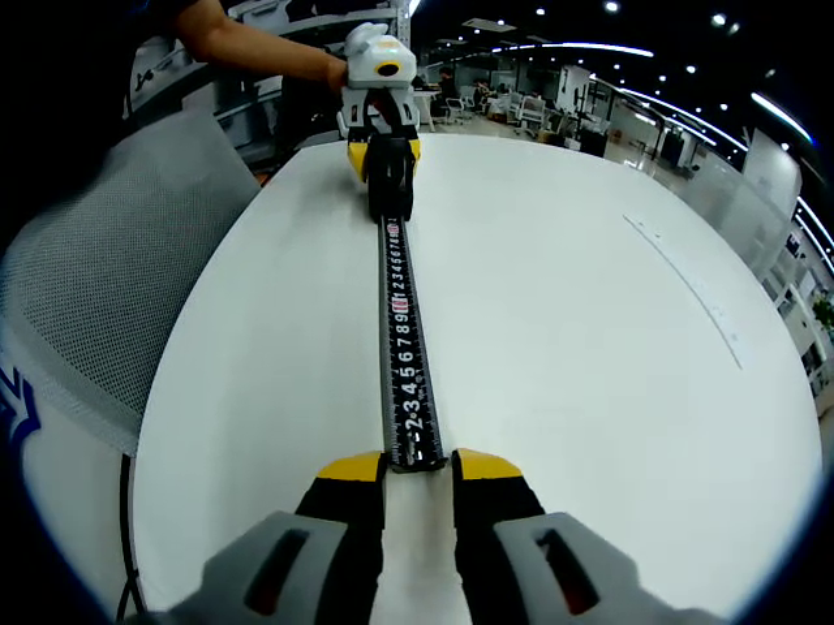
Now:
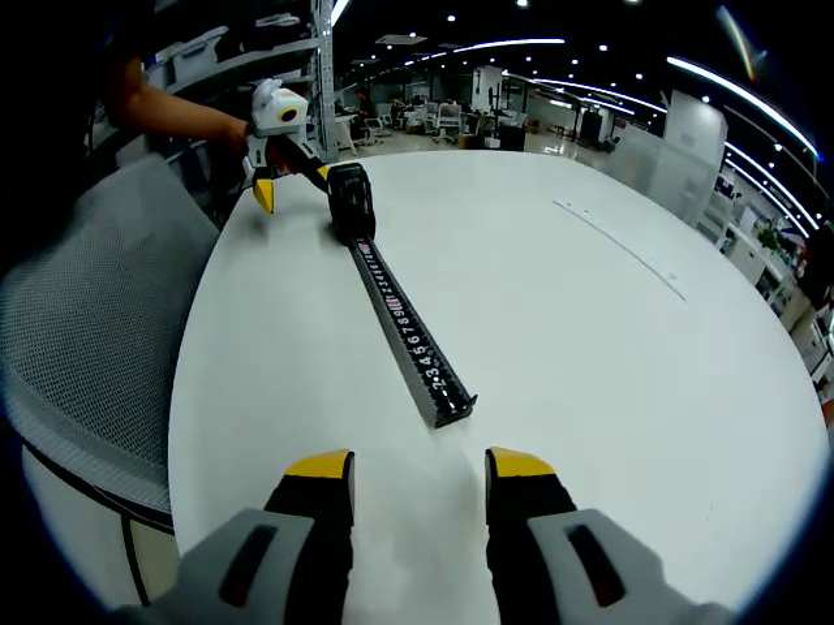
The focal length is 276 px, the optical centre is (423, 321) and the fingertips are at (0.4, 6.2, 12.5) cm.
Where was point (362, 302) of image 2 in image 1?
[372, 292]
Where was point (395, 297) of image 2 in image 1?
[405, 296]
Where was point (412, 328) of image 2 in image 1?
[409, 341]
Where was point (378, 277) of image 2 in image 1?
[395, 268]
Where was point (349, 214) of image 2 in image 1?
[384, 188]
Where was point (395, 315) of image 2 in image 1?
[395, 320]
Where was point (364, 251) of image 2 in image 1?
[391, 234]
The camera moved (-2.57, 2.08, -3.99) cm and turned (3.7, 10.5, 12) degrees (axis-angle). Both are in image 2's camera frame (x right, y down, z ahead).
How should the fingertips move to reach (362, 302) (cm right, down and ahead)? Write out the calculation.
In image 1: (372, 292)
Lens distortion: small
Corrected for the turn = (372, 292) rotated by (-3.7, -10.5, -12) degrees = (314, 326)
Shift in x = 314 − 362 = -48 px
Pixels from centre = 314 − 423 = -109 px
Depth = (focal length × move right − pixels from centre × move ahead) / shift = (276 × (-2.57) − (-109) × (-3.99)) / (-48) = (-709.32 − 434.91) / (-48) = -1144.23 / (-48) = 23.8 cm
Right of the camera = (x − centre x) × depth / focal length = (362 − 423) × 23.8 / 276 = -5.3 cm
Down from the camera = (y − centre y) × depth / focal length = (302 − 321) × 23.8 / 276 = -1.6 cm
Offset = (right, down, depth) − fingertips = (-5.3, -1.6, 23.8) − (0.4, 6.2, 12.5) = (-5.7, -7.8, 11.3) cm
Between the fingers? no
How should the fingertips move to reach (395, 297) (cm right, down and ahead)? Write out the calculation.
In image 1: (405, 296)
Lens distortion: small
Corrected for the turn = (405, 296) rotated by (-3.7, -10.5, -12) degrees = (350, 323)
Shift in x = 350 − 395 = -45 px
Pixels from centre = 350 − 423 = -73 px
Depth = (focal length × move right − pixels from centre × move ahead) / shift = (276 × (-2.57) − (-73) × (-3.99)) / (-45) = (-709.32 − 291.27) / (-45) = -1000.59 / (-45) = 22.2 cm
Right of the camera = (x − centre x) × depth / focal length = (395 − 423) × 22.2 / 276 = -2.3 cm
Down from the camera = (y − centre y) × depth / focal length = (297 − 321) × 22.2 / 276 = -1.9 cm
Offset = (right, down, depth) − fingertips = (-2.3, -1.9, 22.2) − (0.4, 6.2, 12.5) = (-2.7, -8.1, 9.7) cm
Between the fingers? no
